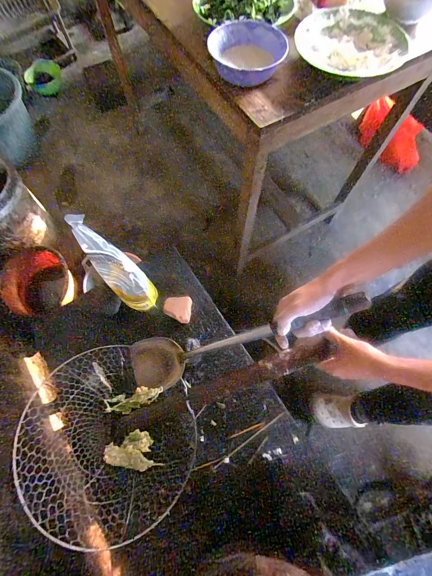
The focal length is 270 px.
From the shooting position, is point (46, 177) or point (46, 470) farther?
point (46, 177)

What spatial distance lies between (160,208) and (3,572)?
1.404m

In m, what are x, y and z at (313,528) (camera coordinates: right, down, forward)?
(0.171, 0.421, 0.474)

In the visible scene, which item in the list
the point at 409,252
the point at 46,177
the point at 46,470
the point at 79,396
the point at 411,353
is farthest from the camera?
the point at 46,177

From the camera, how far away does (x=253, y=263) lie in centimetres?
128.4

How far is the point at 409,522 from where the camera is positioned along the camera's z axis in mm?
490

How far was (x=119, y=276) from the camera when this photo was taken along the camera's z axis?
51.7cm

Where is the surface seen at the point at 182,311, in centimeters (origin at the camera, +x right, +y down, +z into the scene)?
(-7.8, 5.4, 61.8)

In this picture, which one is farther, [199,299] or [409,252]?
[199,299]

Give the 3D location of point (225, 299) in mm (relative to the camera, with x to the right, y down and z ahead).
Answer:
(46, 61, 1368)

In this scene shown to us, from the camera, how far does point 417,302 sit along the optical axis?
0.643 metres

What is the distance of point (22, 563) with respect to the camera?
576 millimetres

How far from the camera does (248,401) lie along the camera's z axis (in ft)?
1.919

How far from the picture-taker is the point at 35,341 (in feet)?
3.950

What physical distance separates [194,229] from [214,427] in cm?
106.5

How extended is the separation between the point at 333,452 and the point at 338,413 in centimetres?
16.6

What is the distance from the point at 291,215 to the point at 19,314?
4.487 ft

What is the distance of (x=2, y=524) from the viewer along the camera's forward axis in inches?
24.16

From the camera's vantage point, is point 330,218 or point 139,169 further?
point 139,169

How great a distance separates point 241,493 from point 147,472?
18.7cm

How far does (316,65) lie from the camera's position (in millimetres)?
565

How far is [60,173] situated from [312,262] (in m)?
1.951

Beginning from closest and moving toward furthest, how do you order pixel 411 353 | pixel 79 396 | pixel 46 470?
pixel 46 470 < pixel 79 396 < pixel 411 353
